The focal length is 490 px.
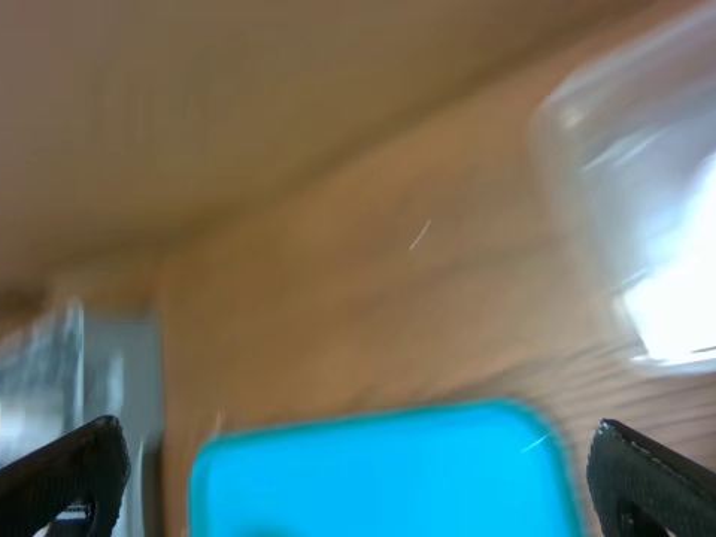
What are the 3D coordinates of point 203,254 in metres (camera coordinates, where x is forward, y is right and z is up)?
(0.644, -0.206, 0.019)

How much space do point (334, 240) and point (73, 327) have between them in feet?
1.162

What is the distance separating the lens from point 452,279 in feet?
1.434

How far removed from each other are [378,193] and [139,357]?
38.9 centimetres

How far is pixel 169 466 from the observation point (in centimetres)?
59.7

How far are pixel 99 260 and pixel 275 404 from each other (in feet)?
1.199

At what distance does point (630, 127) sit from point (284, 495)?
45.6 cm

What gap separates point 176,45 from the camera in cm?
34.9

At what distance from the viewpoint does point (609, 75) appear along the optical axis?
29.3cm

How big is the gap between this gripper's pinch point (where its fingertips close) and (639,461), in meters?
0.049

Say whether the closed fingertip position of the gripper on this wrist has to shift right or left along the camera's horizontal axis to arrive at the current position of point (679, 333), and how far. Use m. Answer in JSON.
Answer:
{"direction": "right", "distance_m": 0.221}

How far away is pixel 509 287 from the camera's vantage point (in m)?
0.406

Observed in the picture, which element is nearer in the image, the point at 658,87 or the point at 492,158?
the point at 658,87

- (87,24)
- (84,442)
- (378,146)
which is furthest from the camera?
(378,146)

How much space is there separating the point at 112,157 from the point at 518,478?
45.9cm

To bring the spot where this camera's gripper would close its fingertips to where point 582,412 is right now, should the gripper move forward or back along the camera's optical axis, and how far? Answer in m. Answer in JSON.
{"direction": "forward", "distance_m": 0.263}

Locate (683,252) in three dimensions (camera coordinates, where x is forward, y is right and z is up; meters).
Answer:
(0.336, 0.227, 0.011)

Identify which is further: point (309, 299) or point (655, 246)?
point (309, 299)

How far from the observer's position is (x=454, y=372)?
41.9 cm

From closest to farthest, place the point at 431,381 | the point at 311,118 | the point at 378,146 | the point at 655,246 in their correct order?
the point at 655,246
the point at 431,381
the point at 311,118
the point at 378,146

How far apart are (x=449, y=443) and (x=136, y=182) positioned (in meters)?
0.410

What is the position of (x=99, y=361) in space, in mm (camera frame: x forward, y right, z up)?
(592, -319, -115)

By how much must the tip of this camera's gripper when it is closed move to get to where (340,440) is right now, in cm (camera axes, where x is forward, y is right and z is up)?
(36.9, -1.6, -13.0)

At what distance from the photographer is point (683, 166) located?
0.345 meters

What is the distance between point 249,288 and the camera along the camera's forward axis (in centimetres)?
58.2

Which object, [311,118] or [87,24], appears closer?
[87,24]

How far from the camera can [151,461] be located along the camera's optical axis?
1.972ft
